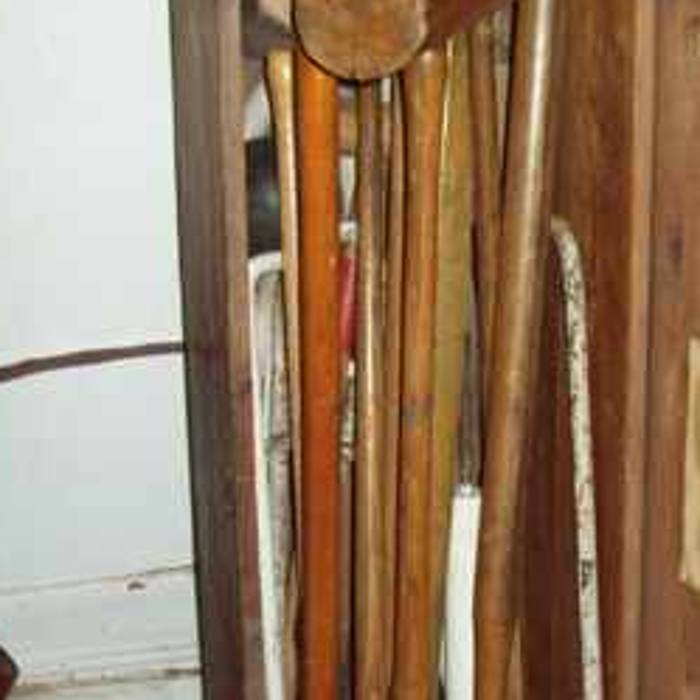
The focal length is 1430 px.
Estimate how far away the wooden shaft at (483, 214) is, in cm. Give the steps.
Edges: (479, 23), (487, 370)
Actual size: about 35.3 cm
Apparent size = sqrt((487 - 479)^2 + (370 - 23)^2) = 347 px
Depth = focal length * actual size / apparent size = 1430 * 35.3 / 347 = 145.5 cm
